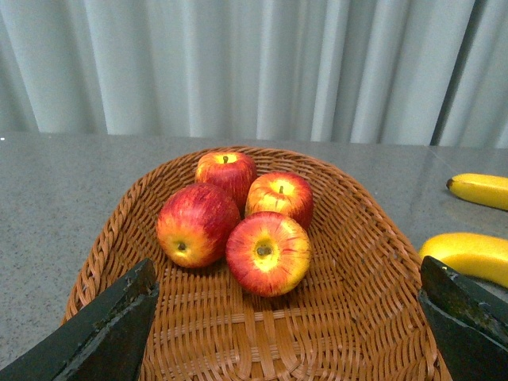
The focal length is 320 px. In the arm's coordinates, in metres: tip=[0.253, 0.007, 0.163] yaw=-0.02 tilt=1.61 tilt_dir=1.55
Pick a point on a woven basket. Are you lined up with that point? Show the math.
Woven basket: pixel (349, 317)
Where the gripper would land if lowered straight down: below the picture
Error right in the picture ≈ 0.073 m
Error up in the picture ≈ 0.096 m
Picture right, in the arm's axes = (cos(yaw), sin(yaw)) = (cos(-0.02), sin(-0.02)) = (1.000, -0.020)
Picture up, in the arm's axes = (-sin(yaw), cos(yaw)) = (0.020, 1.000)
Move = error right × picture right + error up × picture up = 0.073 × (1.000, -0.020) + 0.096 × (0.020, 1.000) = (0.075, 0.095) m
Goal = tip + move = (0.253, 0.007) + (0.075, 0.095) = (0.328, 0.102) m
Length of the move = √(0.075² + 0.095²) = 0.121 m
Lined up (within 0.02 m)? 0.121 ≥ 0.02, so no
